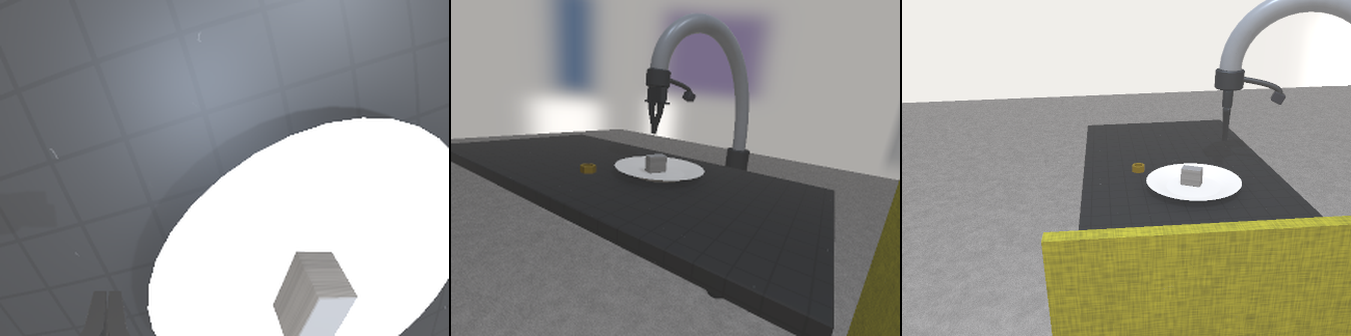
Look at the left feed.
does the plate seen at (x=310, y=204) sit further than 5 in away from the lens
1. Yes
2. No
1. Yes
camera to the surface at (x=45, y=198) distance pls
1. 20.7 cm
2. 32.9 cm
1. 20.7 cm
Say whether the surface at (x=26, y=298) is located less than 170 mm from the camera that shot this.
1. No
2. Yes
1. No
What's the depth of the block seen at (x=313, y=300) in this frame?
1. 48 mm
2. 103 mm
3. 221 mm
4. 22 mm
3. 221 mm
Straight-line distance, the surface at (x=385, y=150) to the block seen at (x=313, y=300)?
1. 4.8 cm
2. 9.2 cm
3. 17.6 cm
2. 9.2 cm
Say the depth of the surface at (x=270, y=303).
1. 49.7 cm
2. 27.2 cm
2. 27.2 cm
